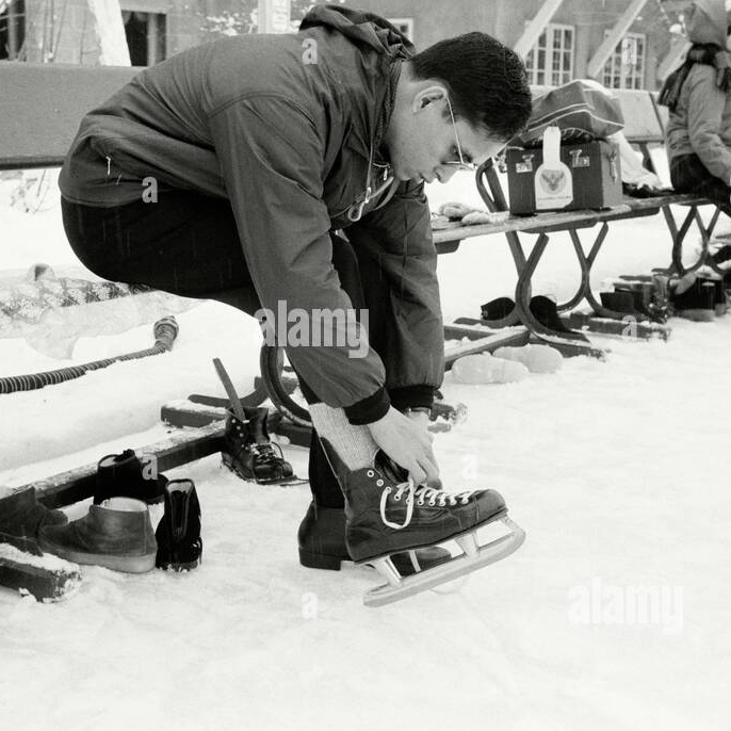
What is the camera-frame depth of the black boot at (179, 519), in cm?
259.6
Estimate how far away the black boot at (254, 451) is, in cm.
329.1
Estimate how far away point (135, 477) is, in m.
2.742
